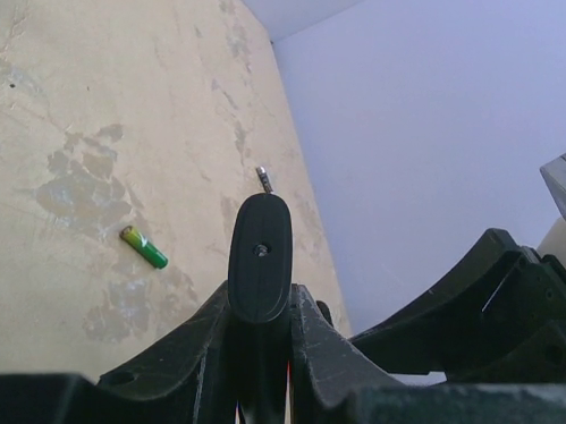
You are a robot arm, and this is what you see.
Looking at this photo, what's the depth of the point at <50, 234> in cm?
26.1 cm.
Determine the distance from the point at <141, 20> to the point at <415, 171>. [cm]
55.6 cm.
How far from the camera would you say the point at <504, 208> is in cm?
75.9 cm.
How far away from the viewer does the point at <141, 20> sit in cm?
44.3 cm.
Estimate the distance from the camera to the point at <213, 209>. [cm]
45.9 cm.
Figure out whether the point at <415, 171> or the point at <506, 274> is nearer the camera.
The point at <506, 274>.
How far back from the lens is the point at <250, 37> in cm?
77.8 cm.
